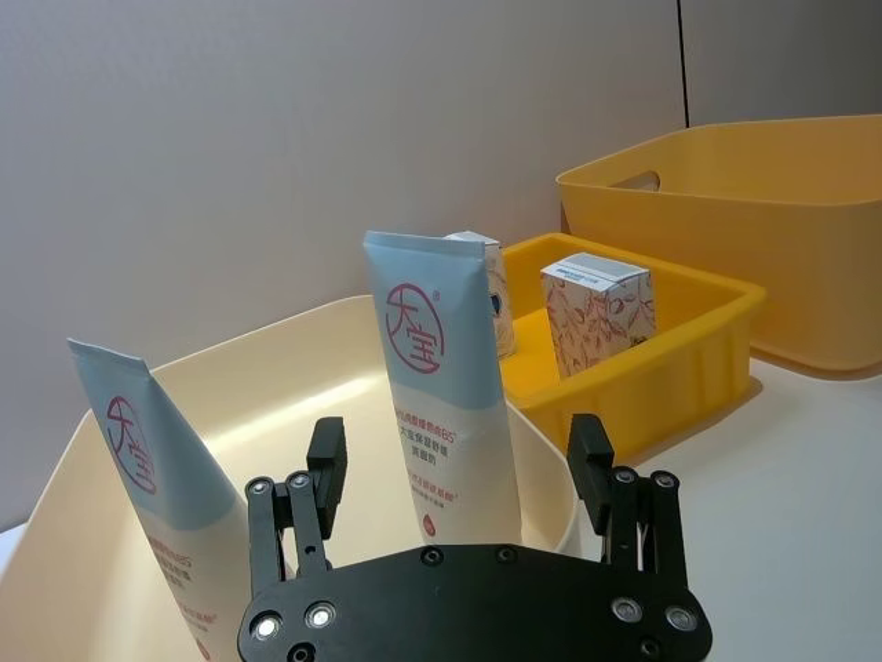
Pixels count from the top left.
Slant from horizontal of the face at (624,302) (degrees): 84 deg
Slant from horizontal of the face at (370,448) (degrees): 5 deg
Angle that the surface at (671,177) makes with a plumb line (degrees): 7 deg
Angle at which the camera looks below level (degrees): 28 deg
